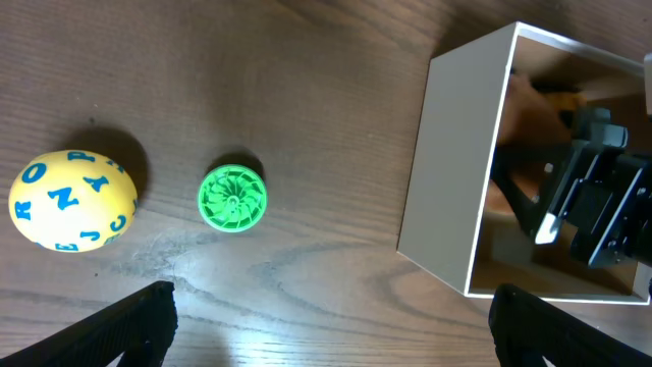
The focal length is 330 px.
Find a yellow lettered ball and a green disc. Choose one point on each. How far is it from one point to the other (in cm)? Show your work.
Yellow lettered ball: at (73, 199), depth ~ 18.8 cm
Green disc: at (231, 195), depth ~ 24.9 cm
Difference across the image ~ 7.4 cm
Depth difference = 24.9 - 18.8 = 6.1 cm
Straight-line distance = sqrt(difference across the image**2 + depth difference**2) = sqrt(7.4**2 + 6.1**2) = 9.6 cm
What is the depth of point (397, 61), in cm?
30.3
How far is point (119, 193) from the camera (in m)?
0.209
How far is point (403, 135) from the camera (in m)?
0.312
